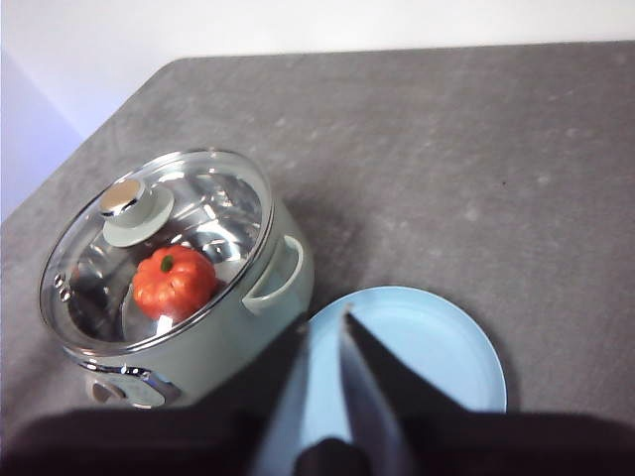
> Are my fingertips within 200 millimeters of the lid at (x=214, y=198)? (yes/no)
no
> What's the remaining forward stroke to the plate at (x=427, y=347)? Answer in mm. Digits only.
237
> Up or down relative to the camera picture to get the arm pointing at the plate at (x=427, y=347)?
down
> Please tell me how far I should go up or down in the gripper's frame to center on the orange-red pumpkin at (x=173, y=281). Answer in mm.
down by 121
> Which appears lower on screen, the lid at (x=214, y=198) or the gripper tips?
the gripper tips
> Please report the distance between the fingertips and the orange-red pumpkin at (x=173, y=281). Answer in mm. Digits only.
327
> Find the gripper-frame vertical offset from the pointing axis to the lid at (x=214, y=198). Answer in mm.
down by 70
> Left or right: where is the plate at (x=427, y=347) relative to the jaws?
right
